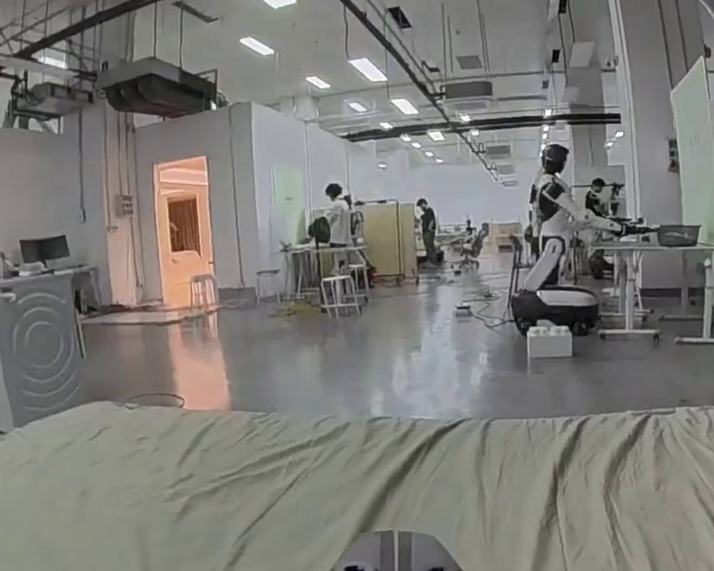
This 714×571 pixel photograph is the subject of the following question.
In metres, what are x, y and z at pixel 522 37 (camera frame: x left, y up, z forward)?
(-2.503, 3.893, 7.389)

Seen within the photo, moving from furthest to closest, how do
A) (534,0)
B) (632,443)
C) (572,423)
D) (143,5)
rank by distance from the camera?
(534,0), (143,5), (572,423), (632,443)

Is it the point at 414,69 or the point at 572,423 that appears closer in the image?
the point at 572,423

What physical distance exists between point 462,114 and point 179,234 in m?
4.72

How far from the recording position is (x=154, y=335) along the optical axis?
5633 millimetres

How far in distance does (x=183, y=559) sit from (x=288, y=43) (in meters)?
8.47

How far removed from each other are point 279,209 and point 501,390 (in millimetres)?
5464

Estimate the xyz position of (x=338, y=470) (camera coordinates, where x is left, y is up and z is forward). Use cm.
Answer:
(3.7, -34.1, 93.6)

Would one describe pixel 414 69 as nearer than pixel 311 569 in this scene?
No

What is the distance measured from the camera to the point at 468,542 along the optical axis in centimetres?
65.5

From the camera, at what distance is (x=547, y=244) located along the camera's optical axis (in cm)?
400.9

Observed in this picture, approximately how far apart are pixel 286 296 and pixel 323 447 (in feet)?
21.01

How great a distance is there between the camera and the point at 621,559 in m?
0.56

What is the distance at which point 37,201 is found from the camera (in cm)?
693.9

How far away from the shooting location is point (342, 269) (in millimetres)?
6589

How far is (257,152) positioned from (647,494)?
7.27 metres

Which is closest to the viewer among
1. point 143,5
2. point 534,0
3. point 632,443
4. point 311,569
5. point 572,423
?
point 311,569

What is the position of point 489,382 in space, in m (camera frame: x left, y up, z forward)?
(-0.799, -0.587, 3.075)

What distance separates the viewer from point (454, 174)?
7.56 m

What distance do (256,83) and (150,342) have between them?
4.83m

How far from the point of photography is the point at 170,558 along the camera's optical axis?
0.66 m

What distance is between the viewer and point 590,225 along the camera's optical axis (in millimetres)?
3839

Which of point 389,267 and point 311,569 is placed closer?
point 311,569
